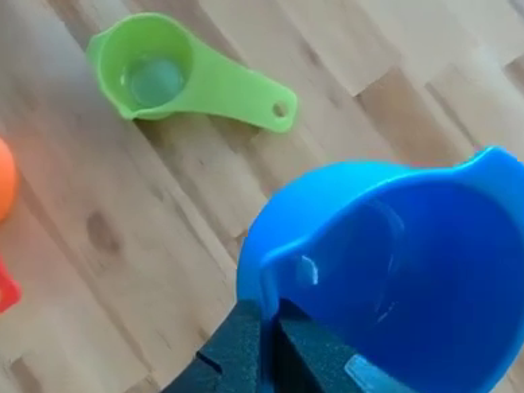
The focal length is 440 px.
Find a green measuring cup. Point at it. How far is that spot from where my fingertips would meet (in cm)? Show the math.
Where the fingertips would meet: at (266, 318), depth ~ 10.9 cm
Green measuring cup: at (163, 73), depth ~ 30.8 cm
Forward = object depth - fingertip depth = 30.8 - 10.9 = 19.9 cm
Right of the fingertips ~ -5.3 cm
Down from the fingertips ~ -13.9 cm
Distance = sqrt(forward**2 + right**2 + down**2) = sqrt(19.9**2 + (-5.3)**2 + (-13.9)**2) = 24.8 cm
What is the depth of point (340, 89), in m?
0.30
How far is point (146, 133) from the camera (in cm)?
31.3
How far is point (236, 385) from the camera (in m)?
0.06
